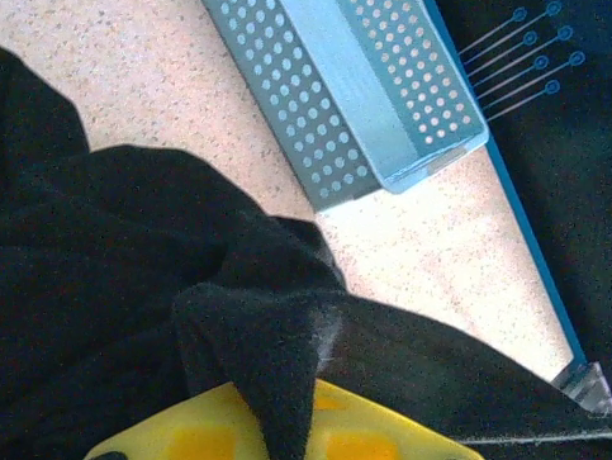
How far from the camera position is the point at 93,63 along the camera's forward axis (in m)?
0.342

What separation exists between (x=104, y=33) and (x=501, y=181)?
1.794ft

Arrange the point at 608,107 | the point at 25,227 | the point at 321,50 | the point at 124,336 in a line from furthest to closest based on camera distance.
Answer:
the point at 608,107
the point at 321,50
the point at 124,336
the point at 25,227

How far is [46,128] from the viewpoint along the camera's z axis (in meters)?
0.284

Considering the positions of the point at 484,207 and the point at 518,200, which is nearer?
the point at 484,207

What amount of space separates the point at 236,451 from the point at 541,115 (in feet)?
2.368

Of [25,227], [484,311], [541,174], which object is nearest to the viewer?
[25,227]

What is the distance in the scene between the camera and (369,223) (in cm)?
48.0

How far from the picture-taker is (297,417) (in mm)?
72

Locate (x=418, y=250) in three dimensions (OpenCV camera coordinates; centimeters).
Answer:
(11.6, 2.1, 51.7)

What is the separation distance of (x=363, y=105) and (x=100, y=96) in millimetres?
283

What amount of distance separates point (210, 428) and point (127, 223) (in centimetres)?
20.9

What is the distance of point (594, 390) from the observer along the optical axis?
0.664 metres

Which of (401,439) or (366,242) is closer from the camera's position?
(401,439)

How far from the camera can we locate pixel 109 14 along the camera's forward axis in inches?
14.32

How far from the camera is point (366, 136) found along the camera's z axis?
1.700ft

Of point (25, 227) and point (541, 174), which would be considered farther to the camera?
point (541, 174)

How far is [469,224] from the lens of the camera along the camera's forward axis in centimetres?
59.8

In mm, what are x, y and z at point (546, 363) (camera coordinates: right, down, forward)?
(289, 160, 610)

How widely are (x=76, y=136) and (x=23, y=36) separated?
0.283 ft

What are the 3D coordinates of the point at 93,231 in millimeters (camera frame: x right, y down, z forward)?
(-109, 1, 246)

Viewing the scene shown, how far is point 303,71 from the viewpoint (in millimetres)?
382
